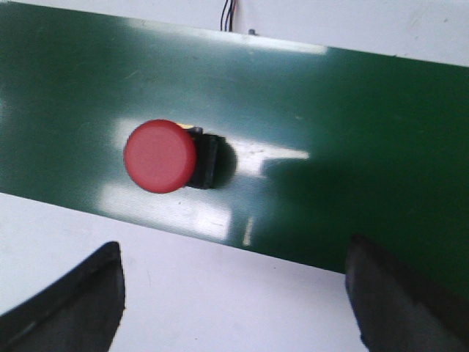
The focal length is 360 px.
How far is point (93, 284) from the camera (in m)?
0.090
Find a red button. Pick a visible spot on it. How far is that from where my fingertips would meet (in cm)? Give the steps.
Where the fingertips would meet: at (241, 266), depth ≈ 11.7 cm
Red button: at (160, 149), depth ≈ 18.4 cm
Forward = object depth - fingertip depth = 18.4 - 11.7 = 6.7 cm
Right of the fingertips ≈ -4.0 cm
Down from the fingertips ≈ -4.1 cm
Straight-line distance = √(forward² + right² + down²) = √(6.7² + (-4.0)² + (-4.1)²) = 8.8 cm
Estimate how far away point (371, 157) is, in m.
0.237
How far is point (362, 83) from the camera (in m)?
0.238
